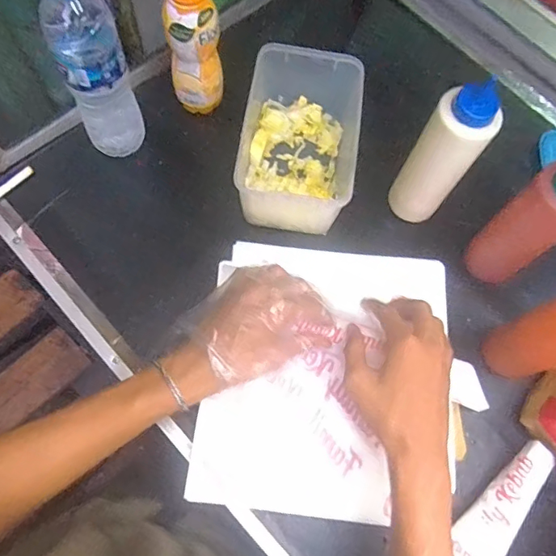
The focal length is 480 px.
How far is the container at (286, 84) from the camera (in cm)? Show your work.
Opposite edges: (315, 49), (287, 230)
True span ≈ 21.5 cm
Span in pixels = √((315 - 287)² + (230 - 49)²) = 183 px
Distance = focal length · true span / span in pixels = 480 · 21.5 / 183 = 56.4 cm
